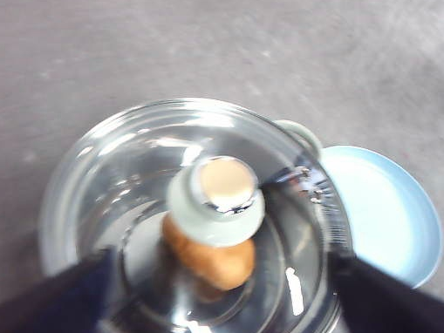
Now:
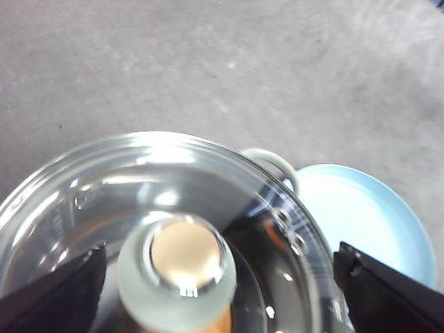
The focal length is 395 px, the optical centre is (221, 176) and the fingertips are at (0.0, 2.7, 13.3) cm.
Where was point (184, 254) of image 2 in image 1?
[224, 183]
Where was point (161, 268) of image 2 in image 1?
[206, 190]
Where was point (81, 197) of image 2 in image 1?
[136, 150]
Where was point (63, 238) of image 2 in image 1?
[118, 183]
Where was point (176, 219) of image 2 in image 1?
[220, 156]
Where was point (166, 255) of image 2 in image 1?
[210, 182]
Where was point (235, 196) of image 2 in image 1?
[266, 159]
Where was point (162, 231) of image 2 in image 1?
[209, 162]
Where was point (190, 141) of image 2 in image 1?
[230, 108]
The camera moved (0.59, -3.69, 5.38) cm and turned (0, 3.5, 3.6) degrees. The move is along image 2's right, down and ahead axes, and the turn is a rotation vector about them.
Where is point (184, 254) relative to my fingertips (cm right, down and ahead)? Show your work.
Match in image 1: (224, 183)
Lens distortion: small
Corrected for the turn = (224, 183) rotated by (0, -3.5, -3.6) degrees = (200, 184)
Shift in y = 184 - 254 = -70 px
Pixels from centre = 184 - 176 = 8 px
Depth = (focal length * move down - pixels from centre * move ahead) / shift = (395 * (-3.69) - 8 * 5.38) / (-70) = (-1457.55 - 43.04) / (-70) = -1500.59 / (-70) = 21.4 cm
Right of the camera = (x - centre x) * depth / focal length = (184 - 221) * 21.4 / 395 = -2.0 cm
Down from the camera = (y - centre y) * depth / focal length = (254 - 176) * 21.4 / 395 = 4.2 cm
Offset = (right, down, depth) - fingertips = (-2.0, 4.2, 21.4) - (0.0, 2.7, 13.3) = (-2.0, 1.5, 8.1) cm
Between the fingers? no
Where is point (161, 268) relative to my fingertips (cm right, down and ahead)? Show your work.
Match in image 1: (206, 190)
Lens distortion: small
Corrected for the turn = (206, 190) rotated by (0, -3.5, -3.6) degrees = (183, 192)
Shift in y = 192 - 268 = -76 px
Pixels from centre = 192 - 176 = 16 px
Depth = (focal length * move down - pixels from centre * move ahead) / shift = (395 * (-3.69) - 16 * 5.38) / (-76) = (-1457.55 - 86.08) / (-76) = -1543.63 / (-76) = 20.3 cm
Right of the camera = (x - centre x) * depth / focal length = (161 - 221) * 20.3 / 395 = -3.1 cm
Down from the camera = (y - centre y) * depth / focal length = (268 - 176) * 20.3 / 395 = 4.7 cm
Offset = (right, down, depth) - fingertips = (-3.1, 4.7, 20.3) - (0.0, 2.7, 13.3) = (-3.1, 2.0, 7.0) cm
Between the fingers? no
